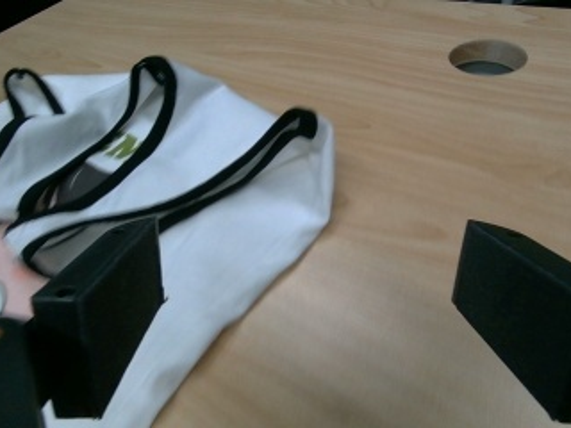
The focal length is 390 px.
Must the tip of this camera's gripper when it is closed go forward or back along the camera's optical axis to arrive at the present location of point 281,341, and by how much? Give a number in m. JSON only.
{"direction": "forward", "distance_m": 0.051}

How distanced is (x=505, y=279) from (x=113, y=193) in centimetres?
21.3

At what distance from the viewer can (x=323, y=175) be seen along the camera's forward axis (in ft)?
0.691

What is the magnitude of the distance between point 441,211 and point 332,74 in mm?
149

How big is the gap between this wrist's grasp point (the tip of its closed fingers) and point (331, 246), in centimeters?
8.1

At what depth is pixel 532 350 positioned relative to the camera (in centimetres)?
7.6

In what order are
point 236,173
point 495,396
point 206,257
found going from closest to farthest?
point 495,396 → point 206,257 → point 236,173

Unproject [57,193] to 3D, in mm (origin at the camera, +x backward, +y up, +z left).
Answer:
(-244, 13, 147)

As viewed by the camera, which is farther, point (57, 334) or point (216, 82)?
point (216, 82)

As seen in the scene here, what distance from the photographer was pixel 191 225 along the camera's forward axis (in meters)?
0.209

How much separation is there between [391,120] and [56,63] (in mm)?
351

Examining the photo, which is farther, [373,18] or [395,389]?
[373,18]

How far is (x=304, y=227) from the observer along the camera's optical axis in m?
0.195

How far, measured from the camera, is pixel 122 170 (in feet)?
0.792

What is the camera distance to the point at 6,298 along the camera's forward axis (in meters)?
0.197

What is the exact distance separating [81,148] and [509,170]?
27.3 centimetres

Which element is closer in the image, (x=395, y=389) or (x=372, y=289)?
(x=395, y=389)

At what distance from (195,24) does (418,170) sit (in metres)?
0.304

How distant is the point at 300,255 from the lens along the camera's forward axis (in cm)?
19.0

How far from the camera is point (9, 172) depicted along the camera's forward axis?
0.810ft

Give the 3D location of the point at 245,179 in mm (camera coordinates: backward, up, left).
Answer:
(-222, 20, 23)

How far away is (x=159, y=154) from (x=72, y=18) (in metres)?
0.353

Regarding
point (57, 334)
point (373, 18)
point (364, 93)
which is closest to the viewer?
point (57, 334)

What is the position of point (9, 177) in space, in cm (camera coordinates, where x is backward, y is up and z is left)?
(-24.6, 2.4, 18.1)

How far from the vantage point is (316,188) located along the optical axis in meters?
0.212

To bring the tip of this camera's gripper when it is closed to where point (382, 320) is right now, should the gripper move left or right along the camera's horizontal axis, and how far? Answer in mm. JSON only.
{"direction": "right", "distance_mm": 36}

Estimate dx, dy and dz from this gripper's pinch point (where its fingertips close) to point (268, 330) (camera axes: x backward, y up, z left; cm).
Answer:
(-5.5, -4.4, 1.2)
